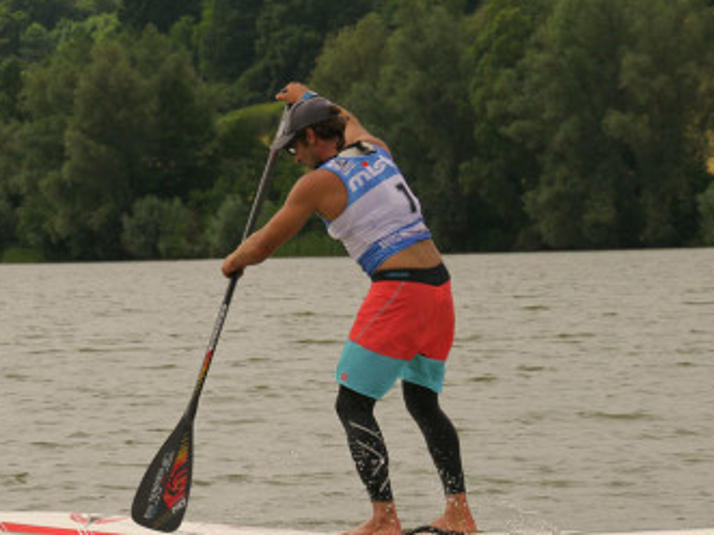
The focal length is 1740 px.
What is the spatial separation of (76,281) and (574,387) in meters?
47.8

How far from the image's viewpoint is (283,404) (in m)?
21.4

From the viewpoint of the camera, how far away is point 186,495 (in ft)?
37.7

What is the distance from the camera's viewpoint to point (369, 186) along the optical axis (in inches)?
399

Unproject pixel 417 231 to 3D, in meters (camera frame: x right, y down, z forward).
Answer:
(0.36, -0.21, 10.27)

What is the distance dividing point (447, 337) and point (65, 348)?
2335cm

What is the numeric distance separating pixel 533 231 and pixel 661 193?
7.30m

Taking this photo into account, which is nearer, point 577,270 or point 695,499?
point 695,499

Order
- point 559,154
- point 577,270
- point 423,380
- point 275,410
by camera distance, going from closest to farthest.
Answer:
point 423,380 < point 275,410 < point 577,270 < point 559,154

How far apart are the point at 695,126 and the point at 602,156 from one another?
13.5 ft

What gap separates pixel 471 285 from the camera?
181 ft

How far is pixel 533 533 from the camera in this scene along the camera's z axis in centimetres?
1089

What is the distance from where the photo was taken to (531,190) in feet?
252

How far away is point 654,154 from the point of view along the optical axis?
242 feet

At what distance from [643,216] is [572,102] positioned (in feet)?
19.0

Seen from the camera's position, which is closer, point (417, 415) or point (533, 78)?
point (417, 415)

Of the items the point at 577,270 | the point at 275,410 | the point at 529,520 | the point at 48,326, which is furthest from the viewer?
the point at 577,270

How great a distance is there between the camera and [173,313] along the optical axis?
44995 mm

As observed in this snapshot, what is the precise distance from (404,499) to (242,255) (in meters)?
4.04

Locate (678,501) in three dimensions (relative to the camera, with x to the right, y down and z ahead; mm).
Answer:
(2403, 1750, 13092)

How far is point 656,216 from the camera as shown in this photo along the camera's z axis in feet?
243

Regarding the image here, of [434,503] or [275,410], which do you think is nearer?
[434,503]

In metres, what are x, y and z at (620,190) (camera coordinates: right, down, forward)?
(11.31, -3.29, 75.10)
